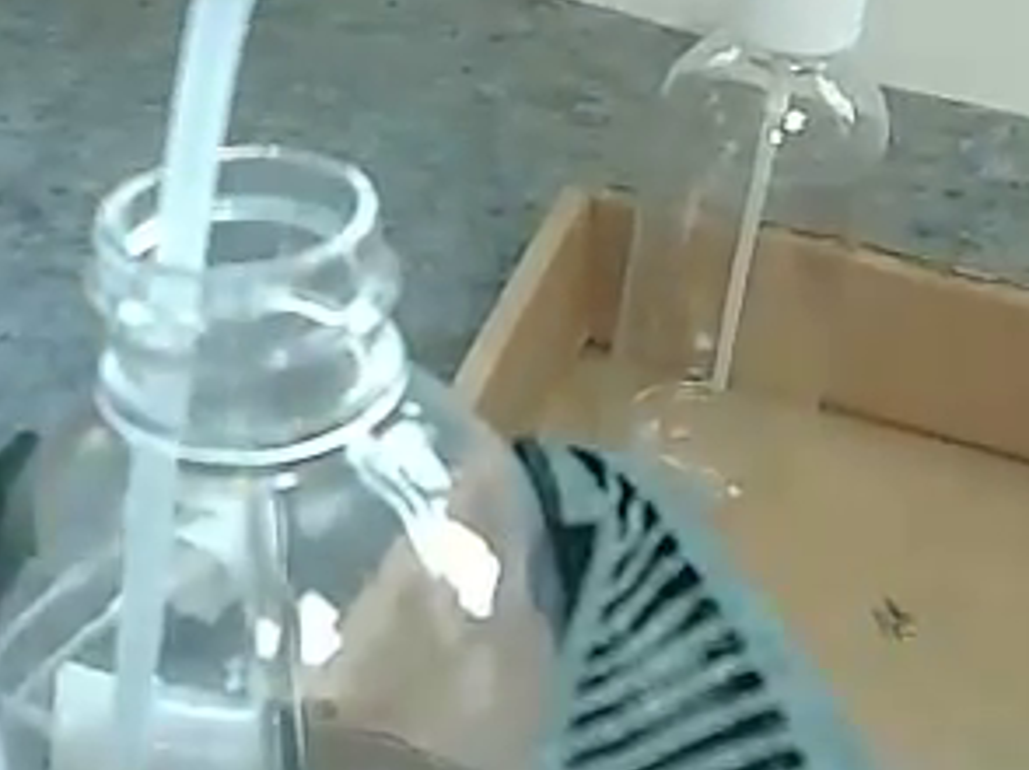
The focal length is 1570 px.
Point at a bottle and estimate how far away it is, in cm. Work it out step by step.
Position in the image: (351, 673)
Endpoints: (18, 556), (544, 609)
Size in pixels = √((544 − 18)² + (609 − 556)²) = 529 px
True size ≈ 3.5 cm
Depth = focal length × true size / size in pixels = 1570 × 3.5 / 529 = 10.4 cm
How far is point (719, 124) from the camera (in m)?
0.282
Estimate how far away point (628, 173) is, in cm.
42.6
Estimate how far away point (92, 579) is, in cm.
10.2
